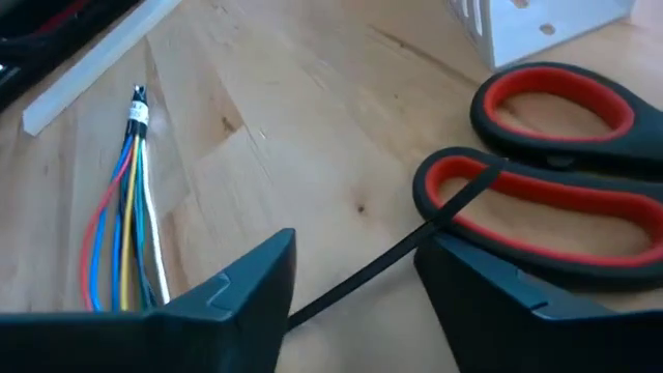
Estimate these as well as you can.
Input: Now find how far the red-handled scissors at pixel x=550, y=177 is from the surface at x=147, y=166.
A. 0.295 m B. 0.172 m C. 0.506 m D. 0.100 m
Output: B
Input: How much distance separates the camera from the thin black strip at pixel x=415, y=244?
A. 0.049 m B. 0.092 m
Output: B
Input: I want to know how far the red-handled scissors at pixel x=550, y=177 is from the camera.
A. 0.169 m B. 0.340 m C. 0.686 m D. 0.084 m
Output: D
Input: Does the surface at x=134, y=113 fall at a range of less than 0.079 m from the camera?
A. Yes B. No
Output: B
